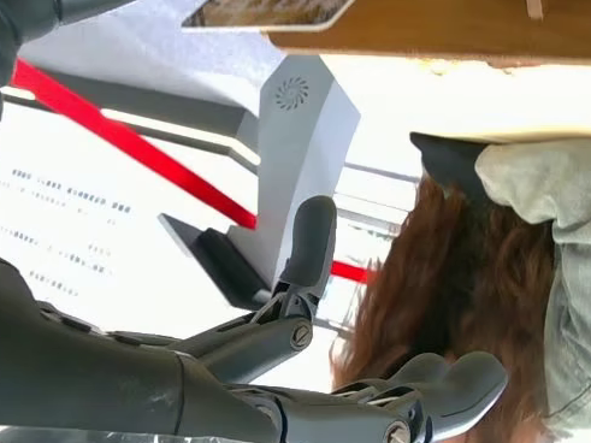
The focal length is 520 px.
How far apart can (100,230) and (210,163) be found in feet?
2.33

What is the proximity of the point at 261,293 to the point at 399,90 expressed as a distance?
2.286ft

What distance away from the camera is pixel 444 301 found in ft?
2.07

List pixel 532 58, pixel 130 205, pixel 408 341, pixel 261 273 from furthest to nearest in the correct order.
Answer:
pixel 130 205 → pixel 261 273 → pixel 408 341 → pixel 532 58

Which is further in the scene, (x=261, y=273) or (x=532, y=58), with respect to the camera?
(x=261, y=273)

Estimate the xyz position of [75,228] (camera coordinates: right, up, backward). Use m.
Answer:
(-1.200, -0.036, -3.009)

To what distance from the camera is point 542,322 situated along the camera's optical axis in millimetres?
535

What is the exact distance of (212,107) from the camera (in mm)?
2888

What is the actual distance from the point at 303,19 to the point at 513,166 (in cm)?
42.4

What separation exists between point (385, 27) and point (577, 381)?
19.12 inches

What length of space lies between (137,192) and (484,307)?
2.54 m

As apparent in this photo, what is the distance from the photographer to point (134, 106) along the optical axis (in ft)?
9.94

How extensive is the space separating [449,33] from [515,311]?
48.7cm

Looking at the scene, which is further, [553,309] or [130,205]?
[130,205]

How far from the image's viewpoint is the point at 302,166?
1.22m

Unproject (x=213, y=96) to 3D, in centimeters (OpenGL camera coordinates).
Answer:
(-44.2, 68.8, -292.6)

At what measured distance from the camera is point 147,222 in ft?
9.25

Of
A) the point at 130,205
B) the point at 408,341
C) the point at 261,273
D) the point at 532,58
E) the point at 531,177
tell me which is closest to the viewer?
the point at 532,58

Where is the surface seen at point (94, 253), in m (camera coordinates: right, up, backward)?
(-1.067, -0.171, -2.927)

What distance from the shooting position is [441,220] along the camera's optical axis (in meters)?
0.65

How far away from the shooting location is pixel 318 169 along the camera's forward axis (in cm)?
127.5

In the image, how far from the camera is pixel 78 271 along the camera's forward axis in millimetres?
2947

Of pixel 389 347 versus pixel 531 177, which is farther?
pixel 389 347
